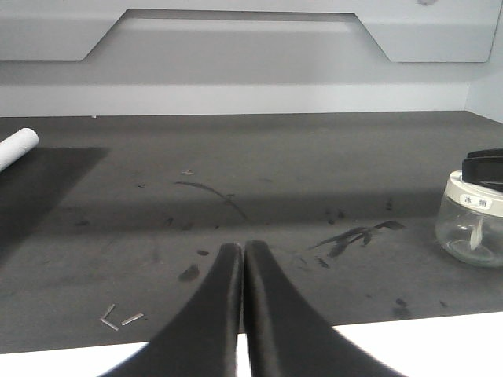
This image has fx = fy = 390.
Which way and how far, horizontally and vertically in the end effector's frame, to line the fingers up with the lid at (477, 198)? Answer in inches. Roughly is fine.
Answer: It's 9 inches to the right and 4 inches down.
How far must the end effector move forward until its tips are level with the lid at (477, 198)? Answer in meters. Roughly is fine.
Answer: Looks like 0.24 meters.
